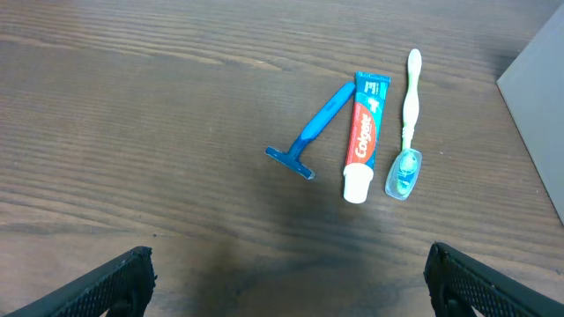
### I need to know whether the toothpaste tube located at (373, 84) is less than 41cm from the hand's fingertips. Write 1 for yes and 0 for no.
1

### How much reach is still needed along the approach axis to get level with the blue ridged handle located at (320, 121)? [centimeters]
15.5cm

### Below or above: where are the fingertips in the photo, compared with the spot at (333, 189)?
below

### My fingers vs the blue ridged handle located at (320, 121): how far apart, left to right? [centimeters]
right 3.0cm

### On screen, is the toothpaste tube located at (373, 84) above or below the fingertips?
above

